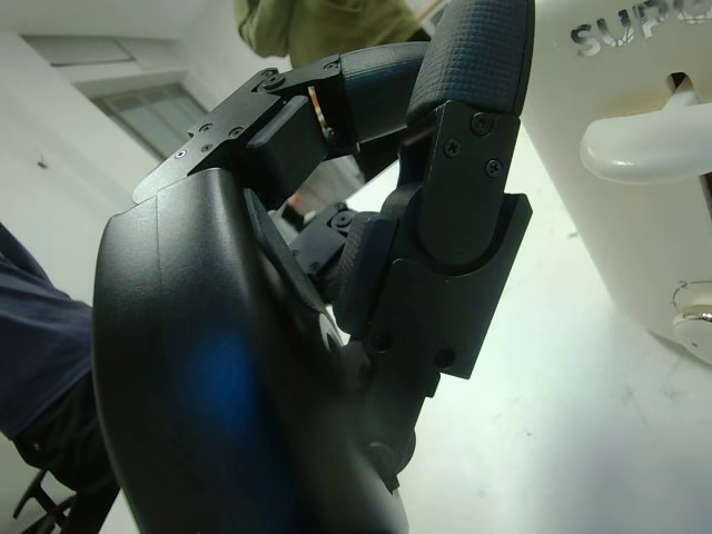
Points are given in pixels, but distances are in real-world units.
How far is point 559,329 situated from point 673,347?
1.97 inches

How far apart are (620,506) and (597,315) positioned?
0.091 metres

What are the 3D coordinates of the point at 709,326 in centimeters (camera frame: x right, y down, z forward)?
(10.9, 2.1, 9.7)

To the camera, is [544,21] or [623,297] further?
[623,297]

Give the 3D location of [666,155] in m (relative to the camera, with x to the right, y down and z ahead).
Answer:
(0.062, -0.020, 0.062)

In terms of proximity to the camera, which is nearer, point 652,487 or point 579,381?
point 652,487

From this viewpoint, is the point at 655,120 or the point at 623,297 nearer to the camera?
the point at 655,120

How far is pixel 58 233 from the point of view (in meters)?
1.663

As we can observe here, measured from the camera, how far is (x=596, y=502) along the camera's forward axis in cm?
12.6

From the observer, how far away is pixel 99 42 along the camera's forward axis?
2.515 m

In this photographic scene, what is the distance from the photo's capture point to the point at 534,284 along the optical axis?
220 millimetres

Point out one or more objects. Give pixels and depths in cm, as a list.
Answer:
- lever (646,146): 6.5 cm

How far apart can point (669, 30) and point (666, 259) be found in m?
0.076

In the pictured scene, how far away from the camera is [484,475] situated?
162mm

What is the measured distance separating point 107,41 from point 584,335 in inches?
142.18

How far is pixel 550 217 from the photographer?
254 mm

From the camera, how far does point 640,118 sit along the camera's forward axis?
0.231ft

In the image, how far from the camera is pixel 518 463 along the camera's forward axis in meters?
0.156
